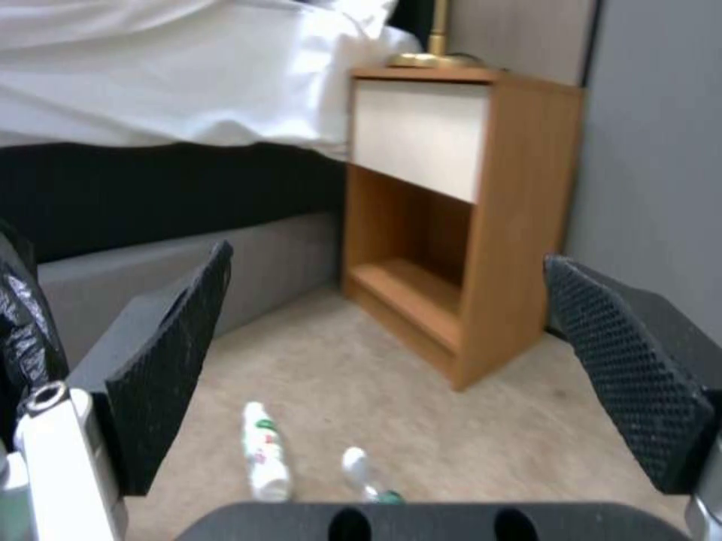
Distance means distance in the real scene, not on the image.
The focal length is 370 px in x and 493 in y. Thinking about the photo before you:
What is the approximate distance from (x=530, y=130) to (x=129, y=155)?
0.687 meters

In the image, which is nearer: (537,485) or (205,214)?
(537,485)

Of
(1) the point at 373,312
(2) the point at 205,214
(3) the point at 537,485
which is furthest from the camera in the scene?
(1) the point at 373,312

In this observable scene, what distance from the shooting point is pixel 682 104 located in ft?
2.219

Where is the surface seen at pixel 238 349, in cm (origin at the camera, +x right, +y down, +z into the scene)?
(-25.5, 11.8, 76.8)

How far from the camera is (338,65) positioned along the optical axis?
0.786 m

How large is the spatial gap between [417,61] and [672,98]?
487mm

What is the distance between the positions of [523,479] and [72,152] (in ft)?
2.542

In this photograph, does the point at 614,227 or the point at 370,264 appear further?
the point at 370,264

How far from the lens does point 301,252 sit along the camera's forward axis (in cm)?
93.9

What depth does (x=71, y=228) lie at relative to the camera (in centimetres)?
57.3

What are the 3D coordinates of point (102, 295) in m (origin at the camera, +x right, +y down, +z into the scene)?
(-0.423, 0.026, 0.597)

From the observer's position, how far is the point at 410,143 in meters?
0.716

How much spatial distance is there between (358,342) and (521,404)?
1.123 feet

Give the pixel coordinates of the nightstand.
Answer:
(459, 212)

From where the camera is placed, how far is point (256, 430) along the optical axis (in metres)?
0.519

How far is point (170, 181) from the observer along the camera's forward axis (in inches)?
25.83

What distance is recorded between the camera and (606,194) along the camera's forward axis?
785 millimetres
